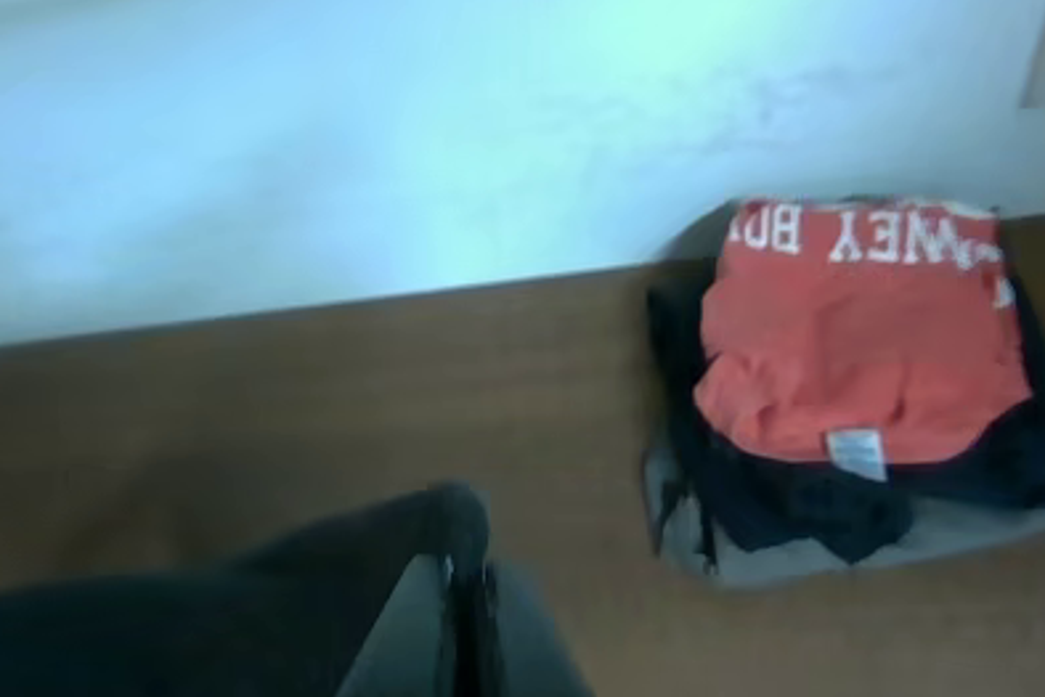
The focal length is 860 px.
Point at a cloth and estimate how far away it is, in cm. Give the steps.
Location: (860, 324)
Edge pixels: (704, 331), (1017, 331)
Size in the image = 1017 − 704 = 313 px
Real size ≈ 20.7 cm
Distance from the camera = focal length × real size / size in the image = 860 × 20.7 / 313 = 56.9 cm
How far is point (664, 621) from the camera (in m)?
0.600
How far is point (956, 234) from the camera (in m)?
0.610
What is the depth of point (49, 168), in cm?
72.7
